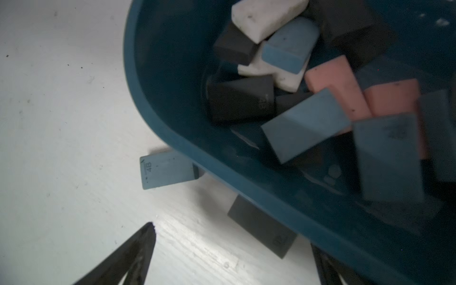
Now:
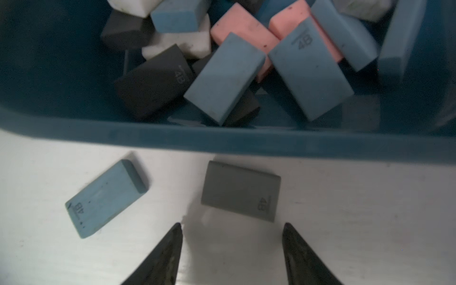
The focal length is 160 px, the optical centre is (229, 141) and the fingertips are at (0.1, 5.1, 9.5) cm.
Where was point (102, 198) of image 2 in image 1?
[166, 167]
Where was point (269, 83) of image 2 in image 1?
[338, 138]
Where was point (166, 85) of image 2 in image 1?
[247, 105]
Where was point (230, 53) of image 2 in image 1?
[318, 107]
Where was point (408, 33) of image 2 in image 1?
out of view
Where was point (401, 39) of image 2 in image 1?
out of view
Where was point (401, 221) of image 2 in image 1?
out of view
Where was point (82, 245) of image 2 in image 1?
[140, 192]
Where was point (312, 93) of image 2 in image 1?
[379, 179]
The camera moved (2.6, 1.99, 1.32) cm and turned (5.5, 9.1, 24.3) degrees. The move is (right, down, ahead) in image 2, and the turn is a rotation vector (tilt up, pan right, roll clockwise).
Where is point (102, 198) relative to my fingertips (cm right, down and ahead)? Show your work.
In image 1: (166, 167)
Lens distortion: small
Corrected for the turn = (166, 167) rotated by (-5.5, -9.1, -24.3) degrees = (155, 217)
Shift in x = 155 - 102 = 53 px
Pixels from centre = 155 - 229 = -74 px
Depth = (focal length * move right - pixels from centre * move ahead) / shift = (160 * 2.6 - (-74) * 1.32) / 53 = (416 - (-97.68)) / 53 = 513.68 / 53 = 9.7 cm
Right of the camera: about -7.8 cm
Down from the camera: about 3.2 cm
From the fingertips = (right, down, depth) - fingertips = (-7.8, 3.2, 9.7) - (0.1, 5.1, 9.5) = (-7.9, -1.9, 0.2) cm
If I closed now, would that point be between the fingertips? no
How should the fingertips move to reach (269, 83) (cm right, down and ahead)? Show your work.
In image 1: (338, 138)
Lens distortion: small, but non-square pixels can throw off triangulation
Estimated depth: about 10.4 cm
Right of the camera: about 2.6 cm
Down from the camera: about -3.6 cm
From the fingertips = (right, down, depth) - fingertips = (2.6, -3.6, 10.4) - (0.1, 5.1, 9.5) = (2.5, -8.7, 0.9) cm
If I closed now, would that point be between the fingertips? no
